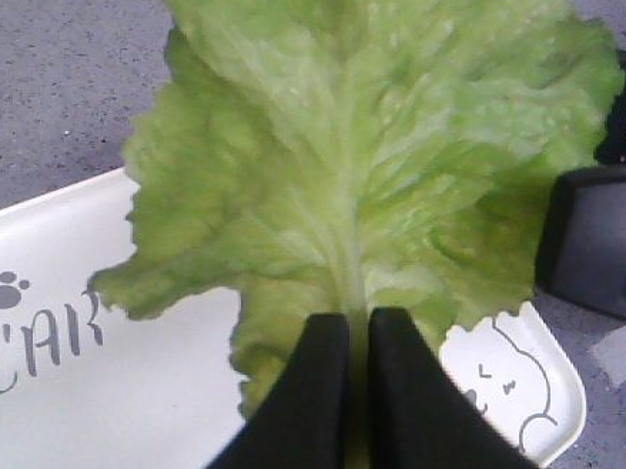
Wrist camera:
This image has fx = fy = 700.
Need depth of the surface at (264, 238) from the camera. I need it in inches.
I'd say 5.5 inches.

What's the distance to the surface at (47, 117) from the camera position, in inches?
16.7 inches or so.

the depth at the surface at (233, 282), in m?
0.143 meters from the camera.

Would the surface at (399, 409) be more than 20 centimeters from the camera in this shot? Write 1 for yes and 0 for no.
0

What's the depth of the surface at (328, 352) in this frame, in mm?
Roughly 101 millimeters from the viewpoint.

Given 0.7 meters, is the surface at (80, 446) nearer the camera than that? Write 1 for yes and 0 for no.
1

